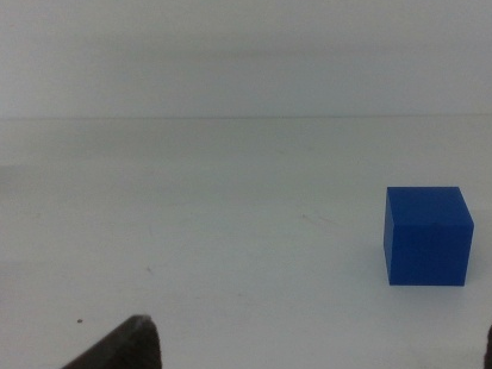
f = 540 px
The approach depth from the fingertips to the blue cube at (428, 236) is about 0.22 m.
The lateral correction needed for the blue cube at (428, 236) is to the right.
